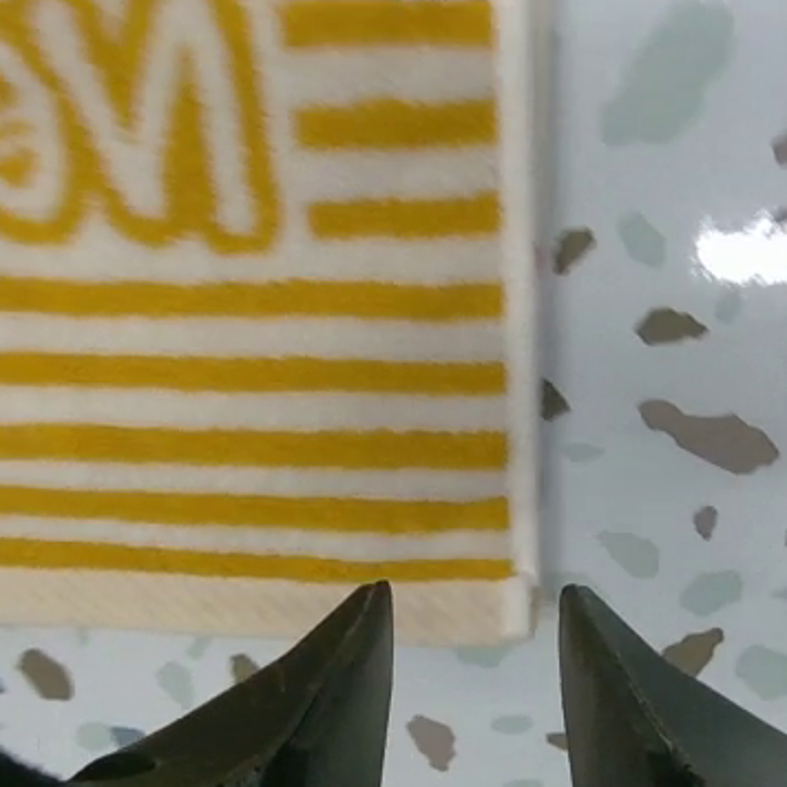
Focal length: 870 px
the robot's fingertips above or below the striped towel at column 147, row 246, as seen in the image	below
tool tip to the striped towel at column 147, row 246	9.5 cm
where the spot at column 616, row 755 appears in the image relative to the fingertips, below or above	below
